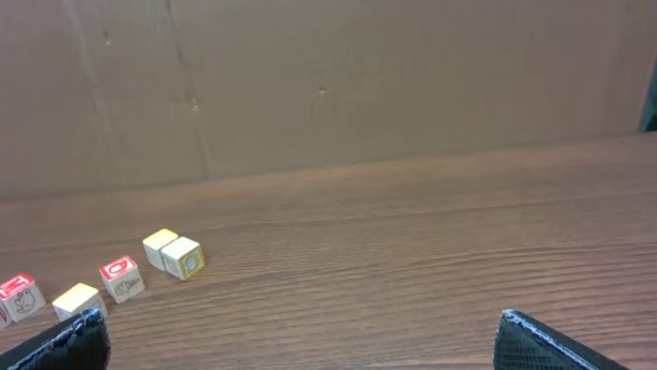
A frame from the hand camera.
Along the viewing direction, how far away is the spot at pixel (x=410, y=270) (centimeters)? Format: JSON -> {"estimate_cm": 39.2}
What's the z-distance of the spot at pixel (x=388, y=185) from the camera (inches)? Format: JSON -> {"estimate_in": 22.0}
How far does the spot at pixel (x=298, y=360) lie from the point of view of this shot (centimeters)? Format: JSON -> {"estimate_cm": 30.8}
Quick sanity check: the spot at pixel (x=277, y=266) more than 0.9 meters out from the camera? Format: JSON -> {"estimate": false}
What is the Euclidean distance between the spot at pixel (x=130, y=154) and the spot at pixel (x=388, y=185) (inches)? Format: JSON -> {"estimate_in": 15.9}
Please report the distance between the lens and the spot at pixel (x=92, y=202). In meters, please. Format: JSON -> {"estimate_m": 0.604}
